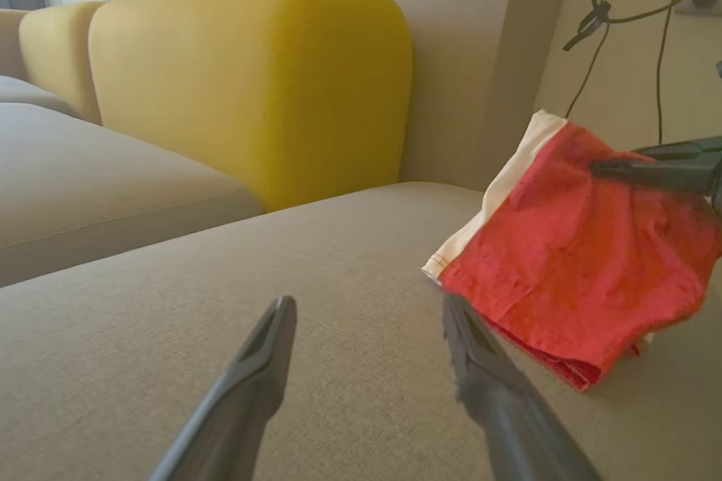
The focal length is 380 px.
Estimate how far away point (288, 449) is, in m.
0.172
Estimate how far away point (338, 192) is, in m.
0.723
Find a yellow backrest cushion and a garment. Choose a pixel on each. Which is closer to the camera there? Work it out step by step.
Yellow backrest cushion: pixel (245, 82), depth: about 64.5 cm
Garment: pixel (565, 259), depth: about 26.3 cm
Compare the depths: 26.3 < 64.5
Answer: garment
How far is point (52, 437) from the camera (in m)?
0.163
